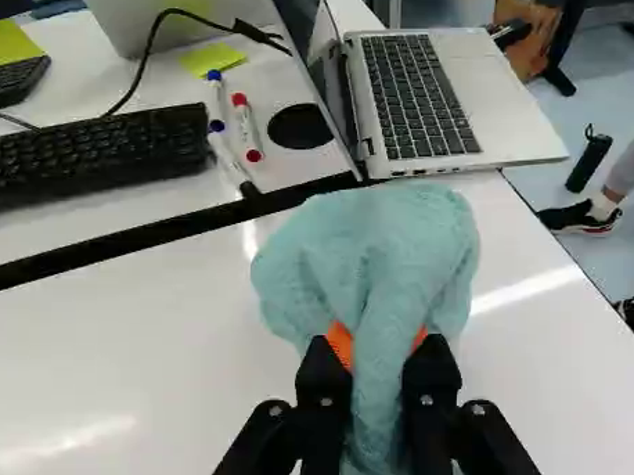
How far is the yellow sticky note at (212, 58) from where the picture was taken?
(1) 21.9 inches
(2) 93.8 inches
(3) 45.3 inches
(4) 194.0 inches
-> (1)
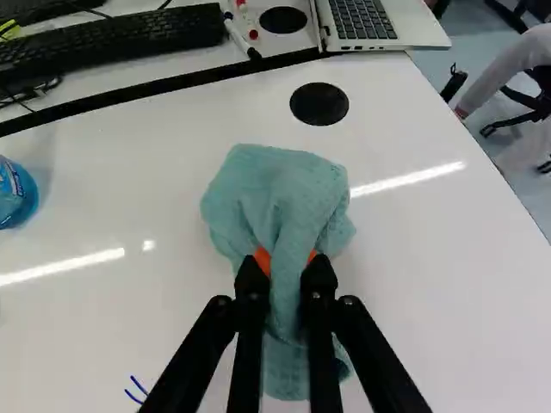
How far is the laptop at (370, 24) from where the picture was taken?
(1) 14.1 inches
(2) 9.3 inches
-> (1)
